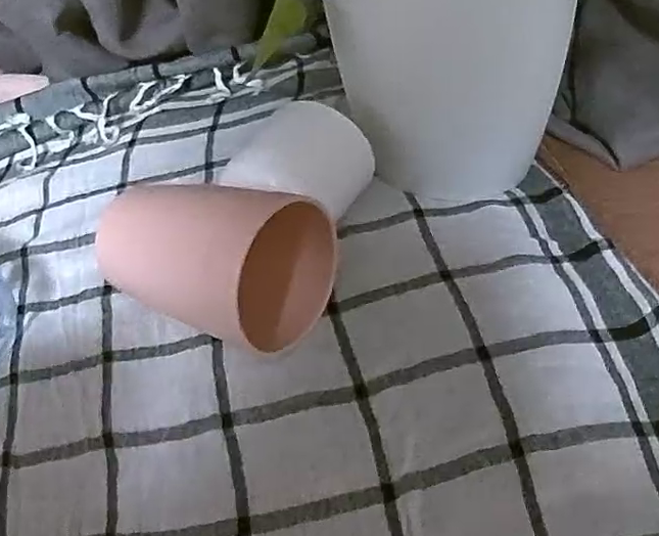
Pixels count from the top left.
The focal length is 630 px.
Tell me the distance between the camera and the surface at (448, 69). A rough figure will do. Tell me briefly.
The depth of the surface at (448, 69) is 30cm.
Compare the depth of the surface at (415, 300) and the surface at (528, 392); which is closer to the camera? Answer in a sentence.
Of the surface at (415, 300) and the surface at (528, 392), the camera is closer to the surface at (528, 392).
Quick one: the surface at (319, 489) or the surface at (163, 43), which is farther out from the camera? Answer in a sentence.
Of the surface at (163, 43) and the surface at (319, 489), the one with the larger depth is the surface at (163, 43).
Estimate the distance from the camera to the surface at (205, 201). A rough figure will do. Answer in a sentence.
The picture puts the surface at (205, 201) at a depth of 28cm.
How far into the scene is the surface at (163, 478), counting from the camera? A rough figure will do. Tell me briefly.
The surface at (163, 478) sits 25cm from the camera.
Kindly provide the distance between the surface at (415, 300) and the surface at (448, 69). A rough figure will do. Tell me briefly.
The surface at (415, 300) and the surface at (448, 69) are 12cm apart.
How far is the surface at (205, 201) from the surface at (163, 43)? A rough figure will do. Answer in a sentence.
The vector from the surface at (205, 201) to the surface at (163, 43) has a length of 27cm.
